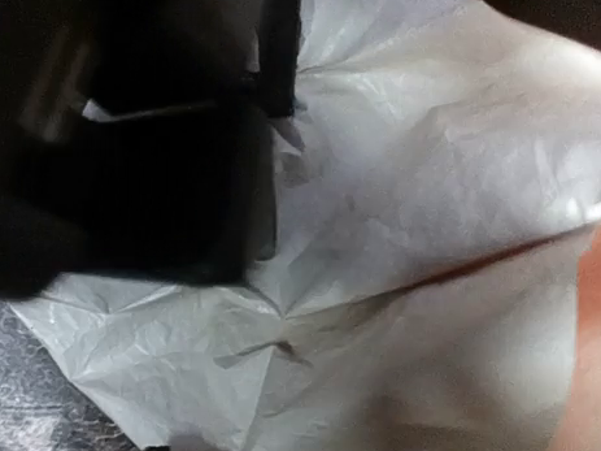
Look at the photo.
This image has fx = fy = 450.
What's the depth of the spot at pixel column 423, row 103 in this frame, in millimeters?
Approximately 140 mm.
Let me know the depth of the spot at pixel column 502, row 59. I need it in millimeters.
Somewhere near 147 mm.
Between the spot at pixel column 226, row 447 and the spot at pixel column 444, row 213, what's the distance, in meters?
Roughly 0.094 m in a straight line.
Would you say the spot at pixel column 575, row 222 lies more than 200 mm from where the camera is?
no
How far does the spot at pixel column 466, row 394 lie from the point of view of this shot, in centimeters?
Its depth is about 11.6 cm.
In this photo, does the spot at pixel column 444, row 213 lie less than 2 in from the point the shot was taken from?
no
